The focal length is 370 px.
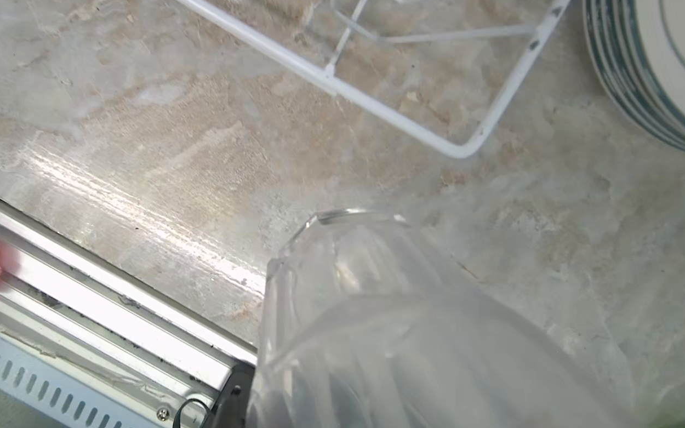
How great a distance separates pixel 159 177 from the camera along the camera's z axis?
0.240 meters

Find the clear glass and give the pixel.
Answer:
(409,335)

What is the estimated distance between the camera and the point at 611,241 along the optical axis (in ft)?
1.008

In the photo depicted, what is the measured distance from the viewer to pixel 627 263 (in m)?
0.312

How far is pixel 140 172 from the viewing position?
236 mm

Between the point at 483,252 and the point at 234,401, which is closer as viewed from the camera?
the point at 234,401

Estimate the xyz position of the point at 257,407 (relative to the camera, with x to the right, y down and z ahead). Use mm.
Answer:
(-20, 43, 85)

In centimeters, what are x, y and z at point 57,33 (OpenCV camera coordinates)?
(-19.1, -11.5, 20.9)

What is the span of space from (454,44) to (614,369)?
0.250 meters

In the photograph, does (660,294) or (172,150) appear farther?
(660,294)

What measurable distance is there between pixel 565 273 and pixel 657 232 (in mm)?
62

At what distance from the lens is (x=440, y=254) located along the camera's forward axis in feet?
0.941

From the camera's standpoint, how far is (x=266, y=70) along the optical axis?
24.1 cm

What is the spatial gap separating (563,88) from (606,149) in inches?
1.93

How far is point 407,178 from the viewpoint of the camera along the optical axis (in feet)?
0.896

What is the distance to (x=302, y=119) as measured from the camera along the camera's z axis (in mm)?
252

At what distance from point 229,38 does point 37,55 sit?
13.3 cm
